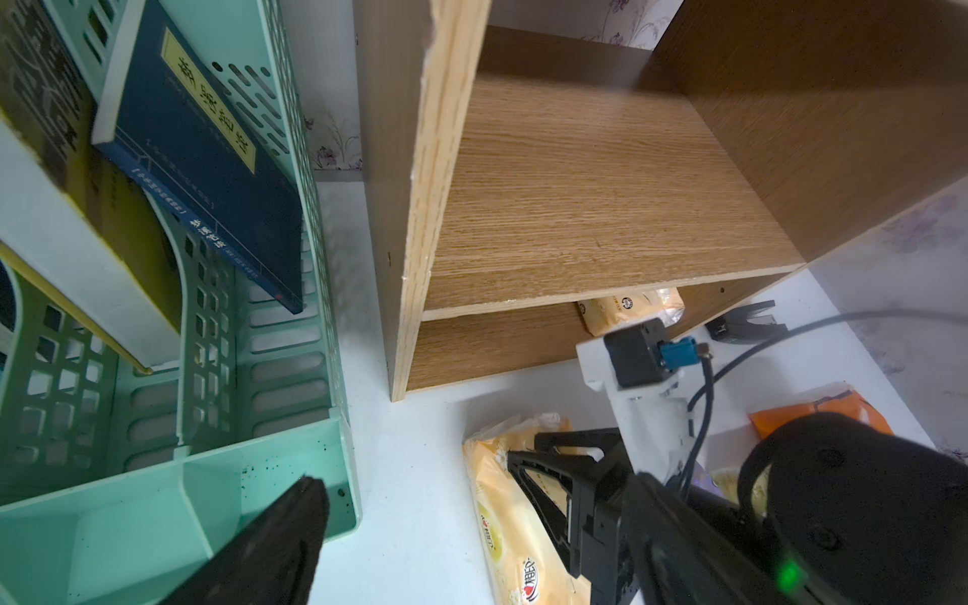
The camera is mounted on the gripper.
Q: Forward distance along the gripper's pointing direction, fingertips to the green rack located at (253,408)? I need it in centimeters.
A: 15.0 cm
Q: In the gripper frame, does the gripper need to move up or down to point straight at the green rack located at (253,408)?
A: down
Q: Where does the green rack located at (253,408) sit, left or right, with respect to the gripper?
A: left
